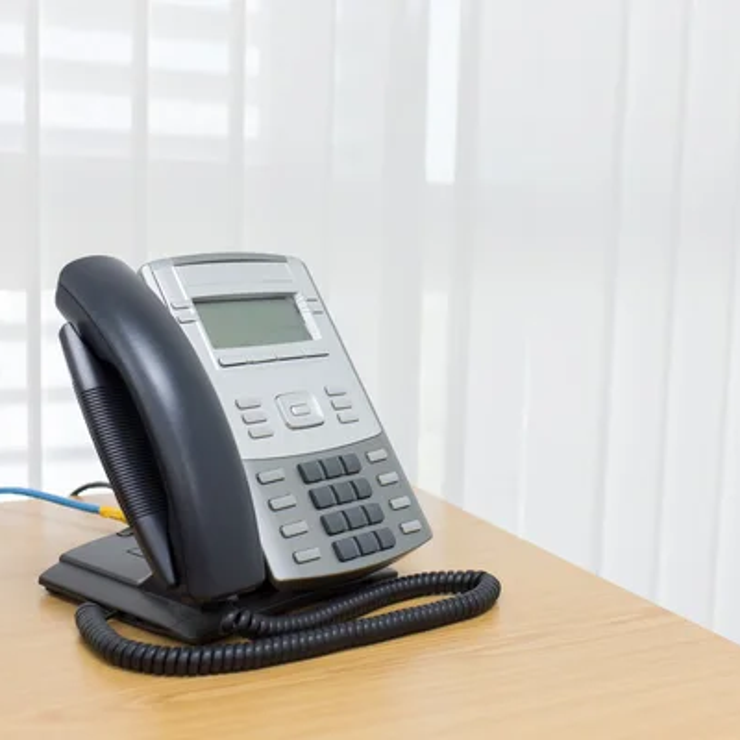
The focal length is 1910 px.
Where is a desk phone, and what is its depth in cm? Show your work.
Position in the image: (237, 465)
Opposite edges: (111, 258), (330, 650)
Size in pixels = √((330 - 111)² + (650 - 258)²) = 449 px
Real size ≈ 24.6 cm
Distance from the camera = focal length · real size / size in pixels = 1910 · 24.6 / 449 = 104.6 cm
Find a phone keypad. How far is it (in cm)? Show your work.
Position in the image: (339, 513)
Opposite edges: (261, 515), (415, 505)
Size in pixels = √((415 - 261)² + (515 - 505)²) = 154 px
Real size ≈ 8.7 cm
Distance from the camera = focal length · real size / size in pixels = 1910 · 8.7 / 154 = 107.9 cm
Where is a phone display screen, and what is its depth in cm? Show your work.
Position in the image: (252, 322)
Opposite edges: (200, 320), (306, 324)
Size in pixels = √((306 - 200)² + (324 - 320)²) = 106 px
Real size ≈ 6.2 cm
Distance from the camera = focal length · real size / size in pixels = 1910 · 6.2 / 106 = 111.7 cm
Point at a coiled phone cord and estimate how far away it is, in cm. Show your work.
Position in the image: (302, 626)
Opposite edges: (91, 648), (498, 596)
Size in pixels = √((498 - 91)² + (648 - 596)²) = 410 px
Real size ≈ 21.7 cm
Distance from the camera = focal length · real size / size in pixels = 1910 · 21.7 / 410 = 101.1 cm
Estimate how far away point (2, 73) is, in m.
1.46
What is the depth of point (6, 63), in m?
1.46
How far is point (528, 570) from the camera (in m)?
1.15
